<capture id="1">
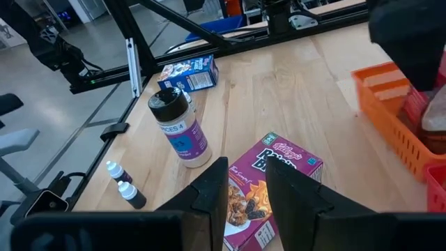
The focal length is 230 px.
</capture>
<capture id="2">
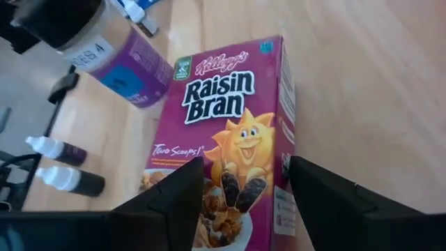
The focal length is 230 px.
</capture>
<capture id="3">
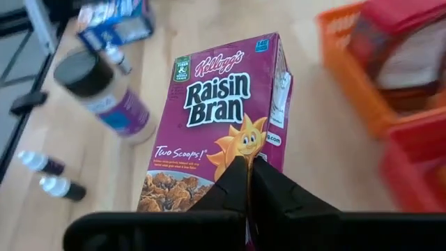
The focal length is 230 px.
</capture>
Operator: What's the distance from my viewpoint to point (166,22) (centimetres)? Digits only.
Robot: 40.4
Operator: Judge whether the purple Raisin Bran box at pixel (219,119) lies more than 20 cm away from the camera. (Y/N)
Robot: N
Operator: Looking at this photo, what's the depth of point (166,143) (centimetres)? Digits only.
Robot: 12.6
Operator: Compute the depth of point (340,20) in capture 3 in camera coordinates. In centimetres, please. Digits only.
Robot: 25.4
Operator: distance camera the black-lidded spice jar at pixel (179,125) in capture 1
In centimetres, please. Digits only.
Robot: 27.3
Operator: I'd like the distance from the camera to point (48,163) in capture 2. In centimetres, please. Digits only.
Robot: 25.7
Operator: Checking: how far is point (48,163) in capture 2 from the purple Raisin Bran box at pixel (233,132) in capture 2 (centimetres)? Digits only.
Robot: 26.0
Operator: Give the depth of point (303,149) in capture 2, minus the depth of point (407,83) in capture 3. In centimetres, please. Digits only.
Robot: -5.2
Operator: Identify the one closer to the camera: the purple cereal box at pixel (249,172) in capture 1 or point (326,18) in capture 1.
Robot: purple cereal box at pixel (249,172) in capture 1
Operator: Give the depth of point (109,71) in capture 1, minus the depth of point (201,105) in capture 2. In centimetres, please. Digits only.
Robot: 55.6
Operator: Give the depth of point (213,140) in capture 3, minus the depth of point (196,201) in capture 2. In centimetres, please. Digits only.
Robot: 2.5
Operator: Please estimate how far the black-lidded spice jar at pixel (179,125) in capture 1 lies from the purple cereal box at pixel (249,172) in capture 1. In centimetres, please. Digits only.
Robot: 10.1
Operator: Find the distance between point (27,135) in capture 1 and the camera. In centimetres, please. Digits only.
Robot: 72.6
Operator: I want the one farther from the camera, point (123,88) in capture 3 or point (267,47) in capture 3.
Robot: point (123,88) in capture 3
